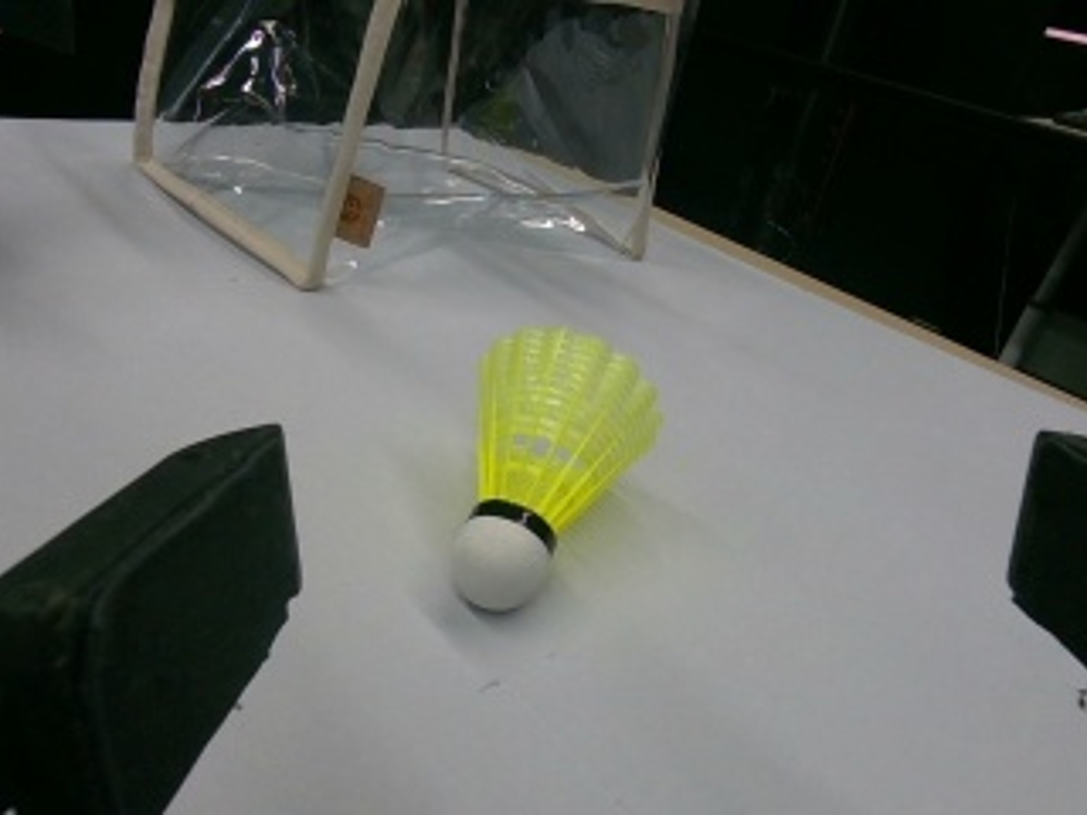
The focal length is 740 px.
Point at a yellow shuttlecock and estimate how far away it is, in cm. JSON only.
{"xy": [568, 399], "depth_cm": 22.4}
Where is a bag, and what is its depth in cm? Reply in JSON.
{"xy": [358, 127], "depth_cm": 33.9}
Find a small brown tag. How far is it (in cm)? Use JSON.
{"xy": [365, 191], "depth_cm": 35.0}
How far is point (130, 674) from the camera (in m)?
0.057
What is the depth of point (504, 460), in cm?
21.5
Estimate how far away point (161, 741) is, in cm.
6.1
